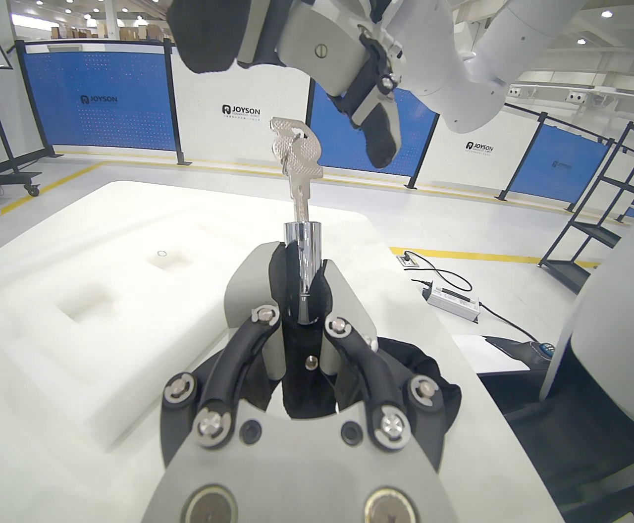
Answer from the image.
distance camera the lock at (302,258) Depth: 11.2 cm.
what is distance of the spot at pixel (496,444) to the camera It's roughly 19.2 cm from the lens.
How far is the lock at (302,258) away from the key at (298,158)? About 5.3 cm, straight-line.
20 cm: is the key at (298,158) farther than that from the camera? no
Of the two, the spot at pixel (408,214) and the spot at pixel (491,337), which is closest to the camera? The spot at pixel (491,337), it seems.
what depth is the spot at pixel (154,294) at Depth: 22.3 cm.
